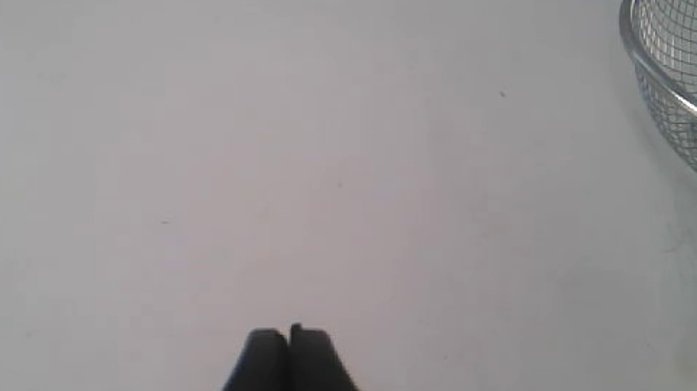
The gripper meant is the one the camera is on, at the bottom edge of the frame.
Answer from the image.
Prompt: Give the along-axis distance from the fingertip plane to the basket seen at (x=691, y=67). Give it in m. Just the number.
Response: 0.307

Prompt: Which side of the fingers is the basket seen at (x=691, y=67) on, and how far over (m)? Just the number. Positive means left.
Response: -0.234

